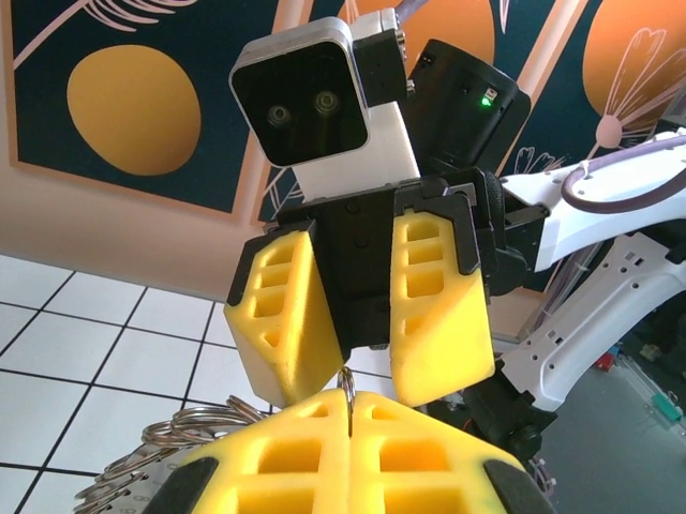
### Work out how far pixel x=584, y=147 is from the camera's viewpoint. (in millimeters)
roughly 669 millimeters

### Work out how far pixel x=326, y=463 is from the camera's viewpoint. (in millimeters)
roughly 64 millimeters

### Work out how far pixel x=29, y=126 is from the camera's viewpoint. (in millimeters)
roughly 586 millimeters

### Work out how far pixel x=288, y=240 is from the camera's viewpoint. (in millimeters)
roughly 158 millimeters

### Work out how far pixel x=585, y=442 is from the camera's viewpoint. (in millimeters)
roughly 635 millimeters

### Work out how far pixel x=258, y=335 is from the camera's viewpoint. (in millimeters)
roughly 122 millimeters

